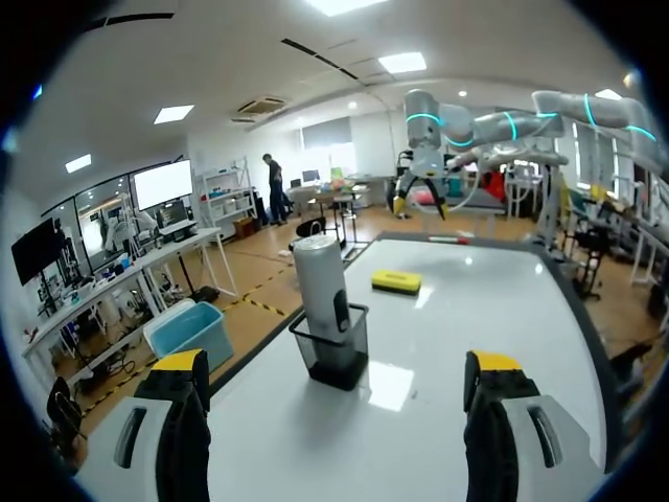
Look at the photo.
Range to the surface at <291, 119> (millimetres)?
4278 millimetres.
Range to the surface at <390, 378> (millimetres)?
271 millimetres.
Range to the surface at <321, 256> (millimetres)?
212 millimetres.
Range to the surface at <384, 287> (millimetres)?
497 millimetres.
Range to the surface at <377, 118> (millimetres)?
4106 millimetres.
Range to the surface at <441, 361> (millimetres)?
279 millimetres.
